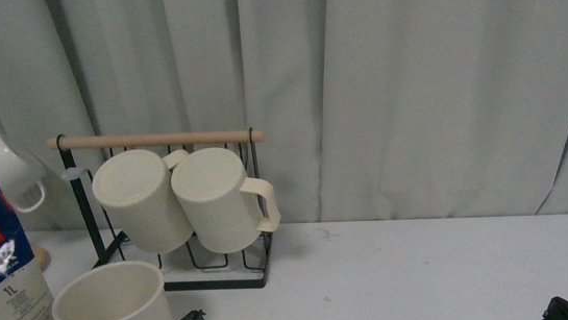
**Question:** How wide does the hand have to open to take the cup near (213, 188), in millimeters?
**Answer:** 82 millimeters.

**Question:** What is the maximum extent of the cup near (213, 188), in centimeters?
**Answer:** 11.7 centimeters.

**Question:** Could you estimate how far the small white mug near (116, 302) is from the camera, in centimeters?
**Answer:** 41.8 centimeters.

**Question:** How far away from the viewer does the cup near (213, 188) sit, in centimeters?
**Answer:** 41.0 centimeters.

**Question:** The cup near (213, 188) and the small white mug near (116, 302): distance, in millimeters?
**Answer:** 153 millimeters.

